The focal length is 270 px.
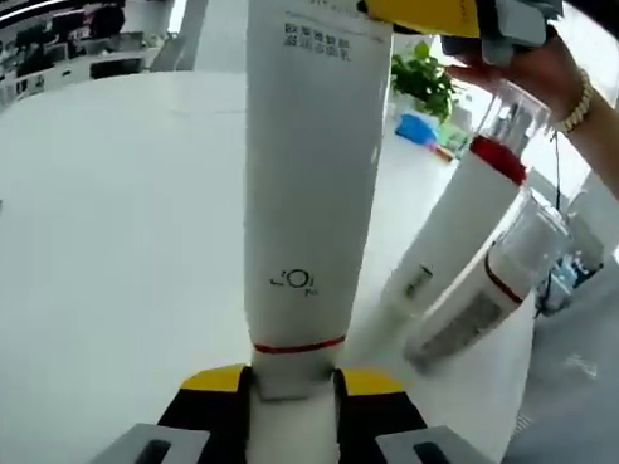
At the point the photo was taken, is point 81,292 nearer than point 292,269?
No

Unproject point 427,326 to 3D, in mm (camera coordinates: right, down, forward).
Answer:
(69, 53, 137)

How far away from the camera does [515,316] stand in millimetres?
222

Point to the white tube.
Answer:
[305, 175]

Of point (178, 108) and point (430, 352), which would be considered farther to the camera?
point (178, 108)

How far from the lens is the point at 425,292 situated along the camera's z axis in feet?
0.532

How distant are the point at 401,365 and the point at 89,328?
185 millimetres

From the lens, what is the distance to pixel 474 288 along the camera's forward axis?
10.8 centimetres

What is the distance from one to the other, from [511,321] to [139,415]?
323 millimetres

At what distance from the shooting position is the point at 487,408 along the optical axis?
129mm

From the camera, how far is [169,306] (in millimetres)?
130

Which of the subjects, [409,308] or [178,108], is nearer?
[409,308]

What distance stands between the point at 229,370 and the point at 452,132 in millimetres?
827

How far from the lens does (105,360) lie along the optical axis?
0.092 metres

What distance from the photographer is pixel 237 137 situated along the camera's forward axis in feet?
1.128

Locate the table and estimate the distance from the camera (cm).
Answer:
[77,225], 14.5 cm

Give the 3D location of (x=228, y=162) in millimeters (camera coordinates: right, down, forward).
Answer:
(-88, -77, 277)

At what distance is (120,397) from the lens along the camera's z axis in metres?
0.082

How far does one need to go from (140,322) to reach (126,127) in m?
0.316
